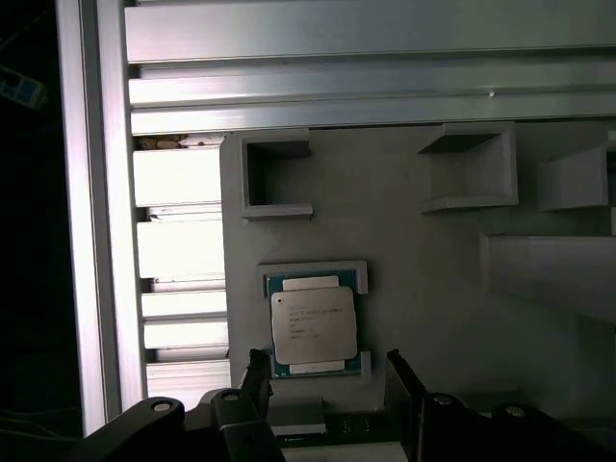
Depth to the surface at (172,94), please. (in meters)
~0.211 meters
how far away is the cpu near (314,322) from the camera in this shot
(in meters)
~0.194 meters
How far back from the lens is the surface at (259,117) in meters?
~0.212 meters
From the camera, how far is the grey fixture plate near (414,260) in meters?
~0.209 meters
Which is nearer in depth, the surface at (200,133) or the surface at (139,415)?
the surface at (139,415)
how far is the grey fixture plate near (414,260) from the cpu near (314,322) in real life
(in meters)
~0.065 meters
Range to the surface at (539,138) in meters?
~0.211 meters
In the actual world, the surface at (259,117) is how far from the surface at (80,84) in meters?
~0.101 meters
